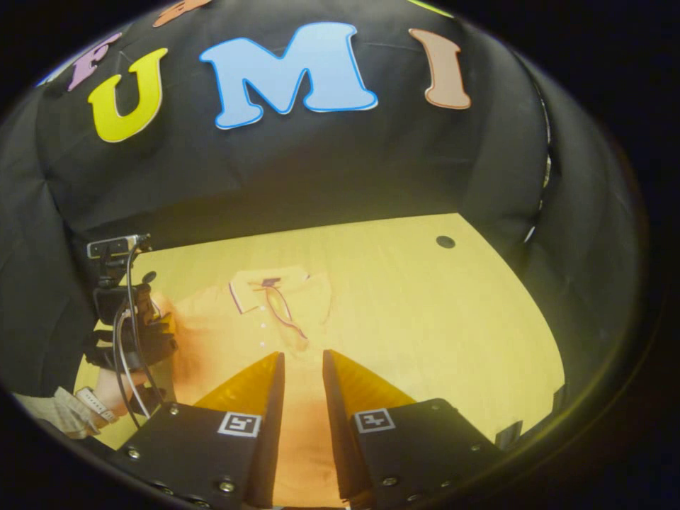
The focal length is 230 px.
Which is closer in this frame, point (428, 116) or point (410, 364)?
point (410, 364)

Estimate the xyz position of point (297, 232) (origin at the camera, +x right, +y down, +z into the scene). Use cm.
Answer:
(-12.6, -7.6, 66.2)

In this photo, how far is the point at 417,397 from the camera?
0.265m

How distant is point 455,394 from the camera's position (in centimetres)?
25.9

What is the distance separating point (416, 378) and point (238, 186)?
603 mm

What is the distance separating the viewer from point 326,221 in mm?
659

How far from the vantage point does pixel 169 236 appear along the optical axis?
1.890 feet

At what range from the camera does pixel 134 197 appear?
43.8cm

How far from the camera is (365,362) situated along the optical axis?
32.4 cm

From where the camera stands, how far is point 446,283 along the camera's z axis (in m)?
0.464

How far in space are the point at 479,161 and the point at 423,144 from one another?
21.2 centimetres

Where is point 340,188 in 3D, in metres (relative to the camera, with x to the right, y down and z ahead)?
(0.006, -0.198, 0.578)

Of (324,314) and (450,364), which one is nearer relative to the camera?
(450,364)

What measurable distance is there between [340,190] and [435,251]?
1.013ft

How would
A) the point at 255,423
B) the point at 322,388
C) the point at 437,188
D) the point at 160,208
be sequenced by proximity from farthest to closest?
the point at 437,188, the point at 160,208, the point at 322,388, the point at 255,423

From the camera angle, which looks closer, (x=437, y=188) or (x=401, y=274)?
(x=401, y=274)

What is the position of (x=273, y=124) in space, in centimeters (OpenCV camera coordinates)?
(-13.2, -33.0, 40.8)

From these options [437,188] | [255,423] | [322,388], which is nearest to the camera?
[255,423]

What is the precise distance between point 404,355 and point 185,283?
0.535m

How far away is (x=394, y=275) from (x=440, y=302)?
0.126 m

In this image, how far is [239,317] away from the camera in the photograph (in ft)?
1.292

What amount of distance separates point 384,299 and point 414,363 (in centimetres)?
16.1

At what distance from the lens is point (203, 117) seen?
1.156 ft
